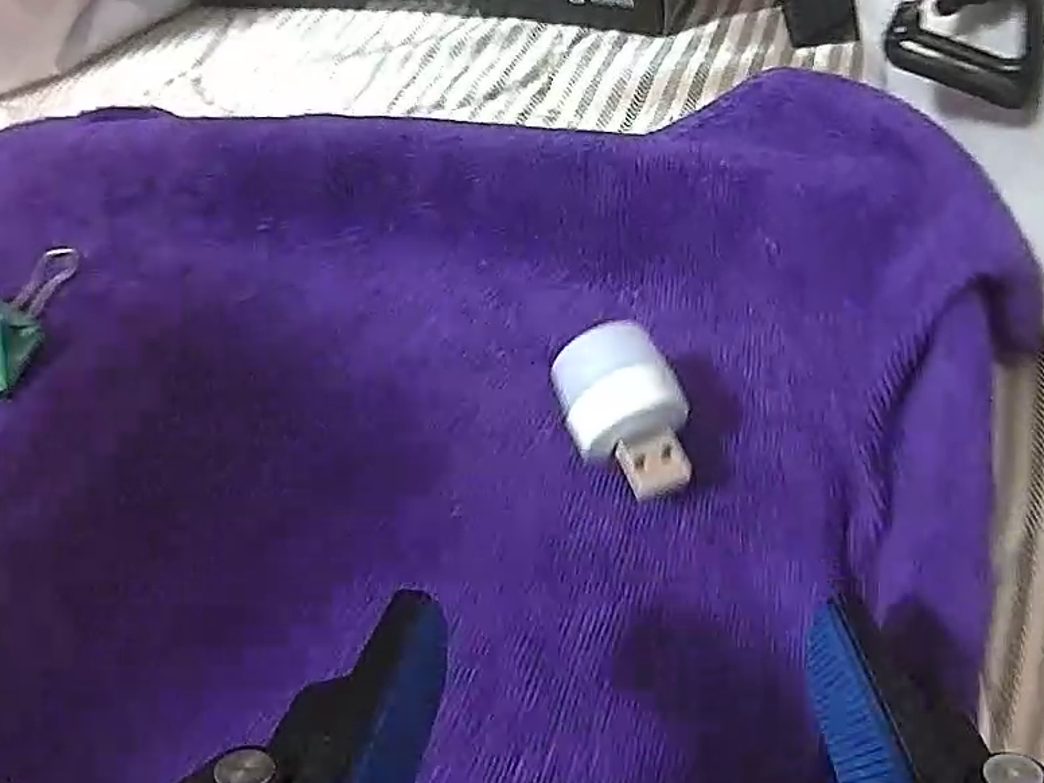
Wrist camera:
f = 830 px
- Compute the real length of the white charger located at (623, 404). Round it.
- Roughly 4 cm
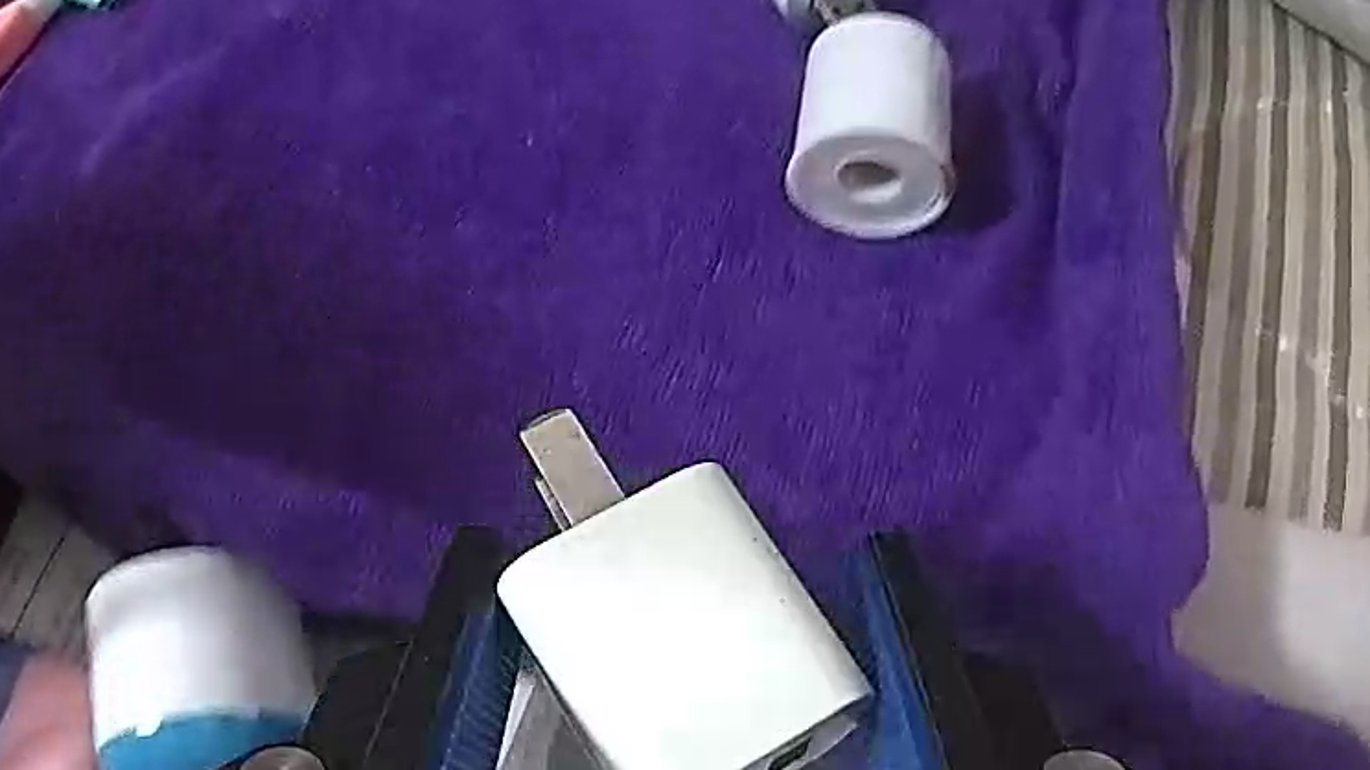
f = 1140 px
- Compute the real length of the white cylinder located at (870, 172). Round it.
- Roughly 4 cm
